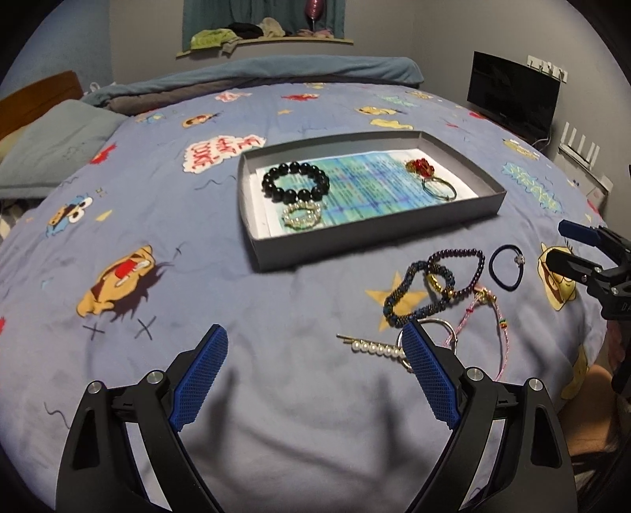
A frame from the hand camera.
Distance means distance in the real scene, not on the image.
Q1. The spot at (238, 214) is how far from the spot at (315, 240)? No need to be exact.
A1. That's roughly 11 cm.

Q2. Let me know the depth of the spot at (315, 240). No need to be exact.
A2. It's roughly 19 cm from the lens.

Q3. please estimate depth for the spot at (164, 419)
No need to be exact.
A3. It's 5 cm away.

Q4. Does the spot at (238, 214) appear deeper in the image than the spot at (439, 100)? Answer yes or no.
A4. No

